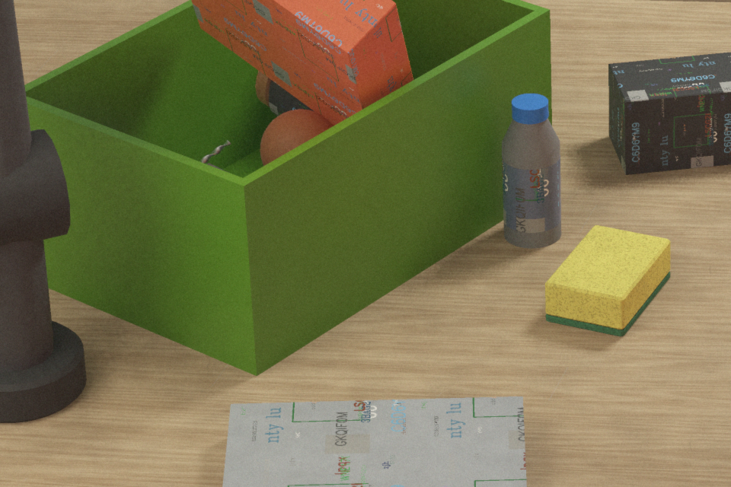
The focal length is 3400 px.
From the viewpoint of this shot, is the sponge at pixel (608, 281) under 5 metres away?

Yes

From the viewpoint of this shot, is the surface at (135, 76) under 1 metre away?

No

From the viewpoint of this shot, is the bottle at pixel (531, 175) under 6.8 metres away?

Yes

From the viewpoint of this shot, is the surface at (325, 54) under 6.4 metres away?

Yes

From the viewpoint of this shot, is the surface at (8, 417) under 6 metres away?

Yes

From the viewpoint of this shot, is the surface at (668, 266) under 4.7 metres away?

Yes

